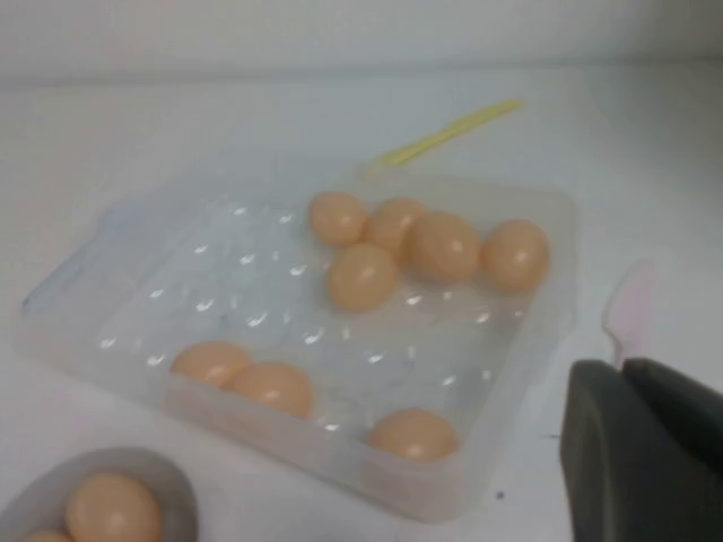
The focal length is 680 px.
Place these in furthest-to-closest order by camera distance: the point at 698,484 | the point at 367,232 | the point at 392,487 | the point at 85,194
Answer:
the point at 85,194 → the point at 367,232 → the point at 392,487 → the point at 698,484

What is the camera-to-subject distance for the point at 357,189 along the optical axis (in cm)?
57.0

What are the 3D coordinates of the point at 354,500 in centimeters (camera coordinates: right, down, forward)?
(0.1, 12.1, 37.3)

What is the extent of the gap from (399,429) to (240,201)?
0.338 m

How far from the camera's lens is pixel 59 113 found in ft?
2.879

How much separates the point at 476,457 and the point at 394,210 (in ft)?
0.684

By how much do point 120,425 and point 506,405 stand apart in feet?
0.818

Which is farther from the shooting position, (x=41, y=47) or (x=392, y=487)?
(x=41, y=47)

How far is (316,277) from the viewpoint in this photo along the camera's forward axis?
1.678ft

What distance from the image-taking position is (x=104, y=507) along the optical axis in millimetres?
343

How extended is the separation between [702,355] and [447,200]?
0.205 m

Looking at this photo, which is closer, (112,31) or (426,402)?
(426,402)

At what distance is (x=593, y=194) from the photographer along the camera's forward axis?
52.7 cm

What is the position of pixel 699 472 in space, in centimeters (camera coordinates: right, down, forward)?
(4.0, 2.2, 7.9)

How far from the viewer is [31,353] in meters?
0.525

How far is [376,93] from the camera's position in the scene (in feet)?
2.417

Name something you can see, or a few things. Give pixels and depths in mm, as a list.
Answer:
- box (147, 282): 557 mm

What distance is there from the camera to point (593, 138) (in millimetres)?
585
